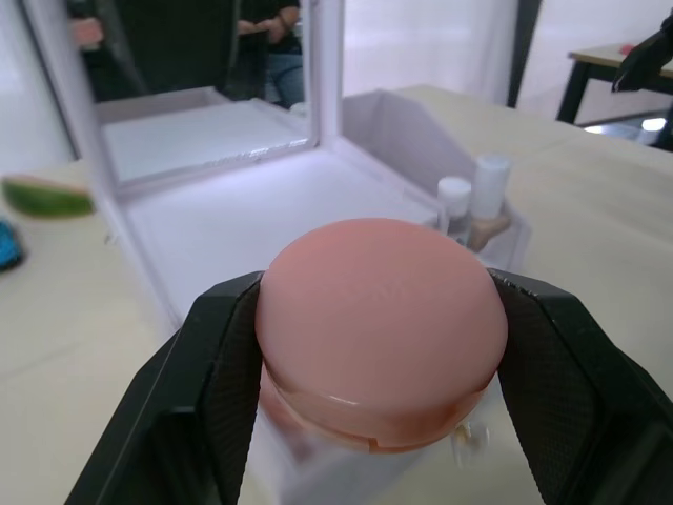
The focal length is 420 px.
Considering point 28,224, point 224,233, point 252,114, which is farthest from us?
point 28,224

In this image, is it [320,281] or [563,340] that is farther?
[320,281]

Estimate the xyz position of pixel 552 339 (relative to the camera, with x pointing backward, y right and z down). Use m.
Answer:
(-0.069, 0.036, 0.015)

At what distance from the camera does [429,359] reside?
7.7 cm

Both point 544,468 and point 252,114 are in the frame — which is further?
point 252,114

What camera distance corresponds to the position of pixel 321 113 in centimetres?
30.8

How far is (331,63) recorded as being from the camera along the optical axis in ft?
0.935

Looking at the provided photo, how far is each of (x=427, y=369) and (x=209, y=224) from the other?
0.607 feet

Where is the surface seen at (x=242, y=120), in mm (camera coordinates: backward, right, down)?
(-351, -80, -108)

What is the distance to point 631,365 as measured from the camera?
0.204ft

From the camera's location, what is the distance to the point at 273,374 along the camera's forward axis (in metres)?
0.080

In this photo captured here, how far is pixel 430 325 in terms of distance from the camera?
0.270 feet

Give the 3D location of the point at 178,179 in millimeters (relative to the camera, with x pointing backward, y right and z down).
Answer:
(-274, -104, -46)

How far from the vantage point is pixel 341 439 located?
0.248ft

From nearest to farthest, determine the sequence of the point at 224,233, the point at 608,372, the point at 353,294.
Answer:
the point at 608,372 < the point at 353,294 < the point at 224,233

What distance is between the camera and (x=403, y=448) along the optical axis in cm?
7.6

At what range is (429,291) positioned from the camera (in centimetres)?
8.9

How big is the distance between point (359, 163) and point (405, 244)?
0.202 meters

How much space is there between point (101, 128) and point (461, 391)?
0.237 metres

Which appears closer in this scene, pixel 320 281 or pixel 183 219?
pixel 320 281

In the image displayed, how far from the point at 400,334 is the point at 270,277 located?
1.26 inches

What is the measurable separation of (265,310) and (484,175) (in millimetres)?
258
